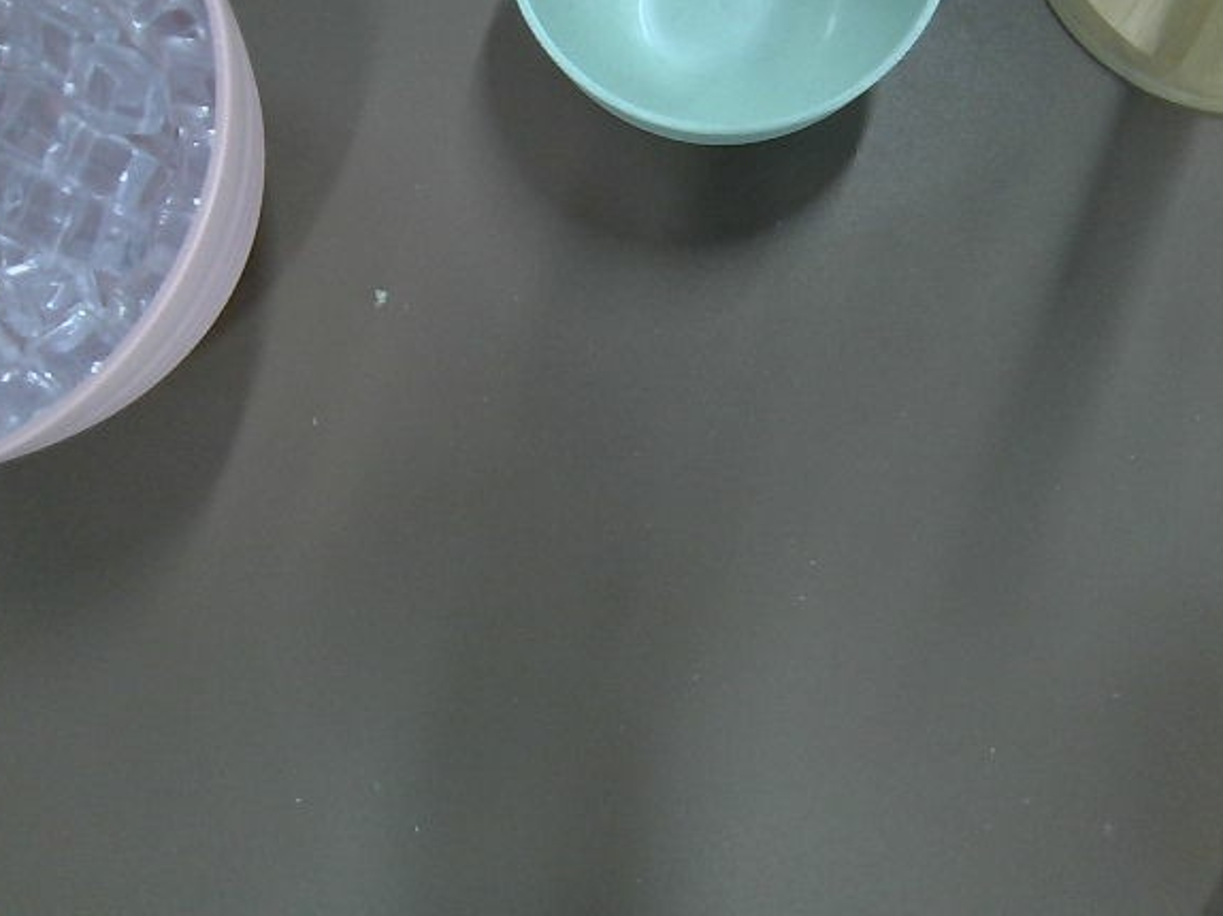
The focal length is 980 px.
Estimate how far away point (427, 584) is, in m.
0.34
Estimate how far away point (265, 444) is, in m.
0.34
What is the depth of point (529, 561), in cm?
33.4
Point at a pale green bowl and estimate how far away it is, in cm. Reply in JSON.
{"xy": [727, 3], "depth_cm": 33.9}
